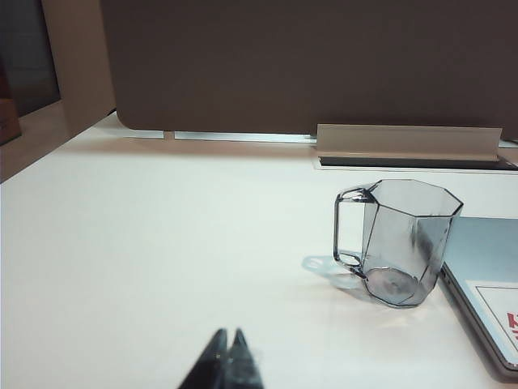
Measured along the approach axis, the fingertips are short of the cup near [401, 241] by 193 mm.
